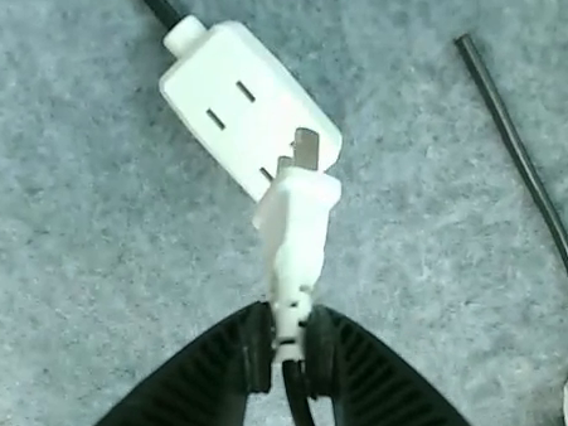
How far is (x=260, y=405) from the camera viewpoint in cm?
22.4

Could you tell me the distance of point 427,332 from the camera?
202mm

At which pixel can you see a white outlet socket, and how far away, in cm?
(243,102), 15.4 cm

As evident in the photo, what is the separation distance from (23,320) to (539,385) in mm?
192

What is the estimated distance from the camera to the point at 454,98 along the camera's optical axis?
16.7 centimetres

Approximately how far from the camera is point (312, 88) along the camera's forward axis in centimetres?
16.9

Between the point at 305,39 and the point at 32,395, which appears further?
the point at 32,395

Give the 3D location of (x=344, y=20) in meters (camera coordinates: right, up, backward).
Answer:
(0.017, 0.054, -0.160)

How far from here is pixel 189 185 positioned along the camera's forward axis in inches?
7.34

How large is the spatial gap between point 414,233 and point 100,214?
0.342 feet

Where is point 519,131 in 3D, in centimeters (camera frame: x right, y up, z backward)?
(7.2, 2.5, -16.9)

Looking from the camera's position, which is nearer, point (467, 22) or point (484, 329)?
point (467, 22)

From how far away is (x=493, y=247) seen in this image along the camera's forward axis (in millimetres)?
186

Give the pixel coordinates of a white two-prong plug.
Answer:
(295,222)

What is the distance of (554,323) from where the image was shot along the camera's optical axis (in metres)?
0.196

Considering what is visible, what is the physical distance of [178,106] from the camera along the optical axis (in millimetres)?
158

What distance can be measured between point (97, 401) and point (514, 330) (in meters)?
0.162

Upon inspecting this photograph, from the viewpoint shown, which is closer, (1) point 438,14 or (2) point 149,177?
(1) point 438,14

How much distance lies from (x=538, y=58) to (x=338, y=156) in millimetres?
65
